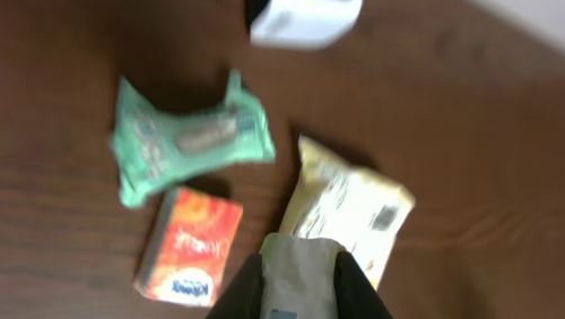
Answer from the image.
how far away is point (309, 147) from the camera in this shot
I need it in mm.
306
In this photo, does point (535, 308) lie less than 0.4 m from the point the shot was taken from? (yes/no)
No.
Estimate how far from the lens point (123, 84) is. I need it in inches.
9.2
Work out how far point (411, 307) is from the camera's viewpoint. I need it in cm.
41.4
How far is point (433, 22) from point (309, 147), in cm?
27.9
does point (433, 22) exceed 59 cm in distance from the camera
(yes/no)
No.
